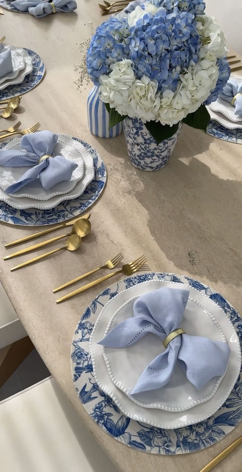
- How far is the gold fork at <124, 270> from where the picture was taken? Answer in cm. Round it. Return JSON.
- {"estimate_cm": 106}
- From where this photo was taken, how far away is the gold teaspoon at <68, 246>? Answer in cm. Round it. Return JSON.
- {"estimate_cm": 109}
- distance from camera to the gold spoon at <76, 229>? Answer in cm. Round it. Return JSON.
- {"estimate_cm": 111}
